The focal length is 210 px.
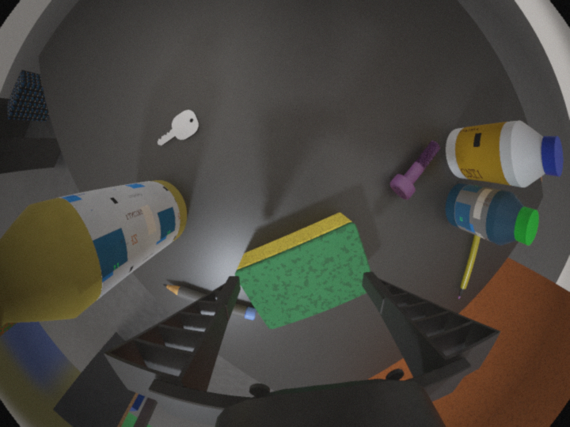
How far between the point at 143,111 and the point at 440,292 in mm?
402

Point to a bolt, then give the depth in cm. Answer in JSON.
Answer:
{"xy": [414, 172], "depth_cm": 16.1}

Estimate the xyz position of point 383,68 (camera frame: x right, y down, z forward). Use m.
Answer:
(0.095, -0.140, 0.155)

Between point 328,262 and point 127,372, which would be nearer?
point 127,372

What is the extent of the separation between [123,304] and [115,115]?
1.675m

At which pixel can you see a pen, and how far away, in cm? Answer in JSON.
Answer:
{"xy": [469, 264], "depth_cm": 19.3}

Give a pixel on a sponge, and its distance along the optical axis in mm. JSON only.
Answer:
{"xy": [305, 271], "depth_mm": 153}

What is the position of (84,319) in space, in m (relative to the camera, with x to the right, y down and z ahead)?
(-2.034, 1.071, 1.252)

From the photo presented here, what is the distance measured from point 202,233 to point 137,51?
221 mm

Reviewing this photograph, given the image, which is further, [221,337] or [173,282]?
[173,282]

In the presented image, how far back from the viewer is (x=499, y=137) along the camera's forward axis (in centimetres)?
9.8

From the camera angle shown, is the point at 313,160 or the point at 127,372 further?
the point at 313,160

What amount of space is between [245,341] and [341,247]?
16.8 centimetres

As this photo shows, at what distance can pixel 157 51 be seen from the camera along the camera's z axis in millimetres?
147

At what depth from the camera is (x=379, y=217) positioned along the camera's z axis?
0.611ft

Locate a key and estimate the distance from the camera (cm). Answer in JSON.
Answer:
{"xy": [182, 127], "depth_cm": 16.4}

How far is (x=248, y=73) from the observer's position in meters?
0.158

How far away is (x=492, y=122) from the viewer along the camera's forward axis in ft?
0.529

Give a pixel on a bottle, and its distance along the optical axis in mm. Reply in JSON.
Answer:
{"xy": [83, 247], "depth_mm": 64}

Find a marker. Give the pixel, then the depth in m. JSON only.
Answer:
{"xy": [196, 295], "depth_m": 0.192}

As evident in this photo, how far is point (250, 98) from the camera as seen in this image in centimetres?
16.3

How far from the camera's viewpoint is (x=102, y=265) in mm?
75

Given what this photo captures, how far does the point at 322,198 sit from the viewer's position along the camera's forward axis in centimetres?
18.2
